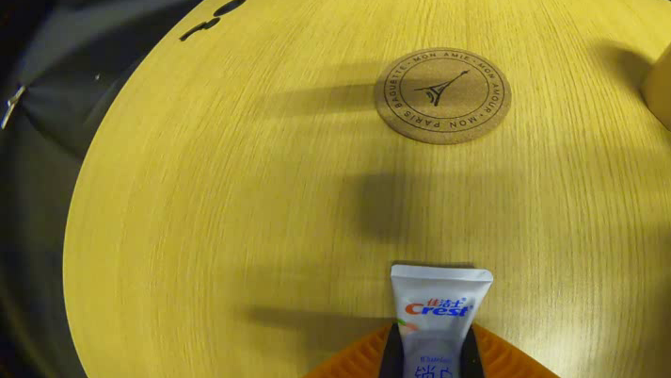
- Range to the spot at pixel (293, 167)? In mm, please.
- 196 mm
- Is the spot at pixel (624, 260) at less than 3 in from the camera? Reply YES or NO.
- NO
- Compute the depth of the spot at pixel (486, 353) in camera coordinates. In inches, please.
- 3.8 in
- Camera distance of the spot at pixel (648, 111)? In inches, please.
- 5.2 in
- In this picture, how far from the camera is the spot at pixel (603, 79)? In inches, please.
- 6.1 in
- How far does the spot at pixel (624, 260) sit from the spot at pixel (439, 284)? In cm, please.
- 11.5 cm
